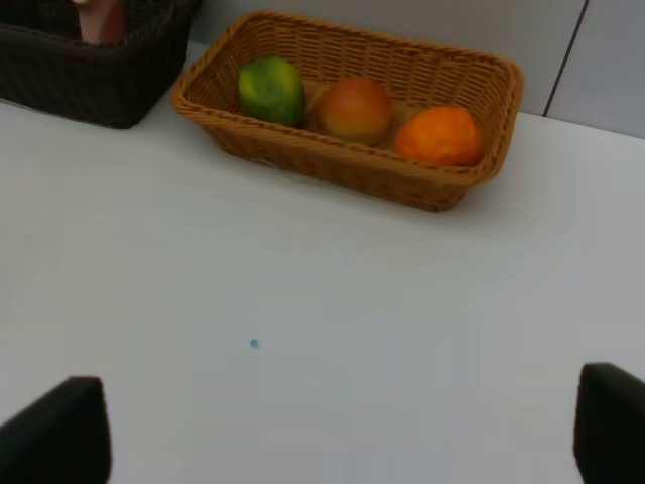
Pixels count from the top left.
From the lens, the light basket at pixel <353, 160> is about 49.1 cm away.
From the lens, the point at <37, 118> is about 58.5 cm away.
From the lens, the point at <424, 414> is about 40.8 cm away.
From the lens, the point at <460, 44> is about 59.7 cm away.
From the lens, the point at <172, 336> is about 43.6 cm away.
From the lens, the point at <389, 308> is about 46.4 cm away.
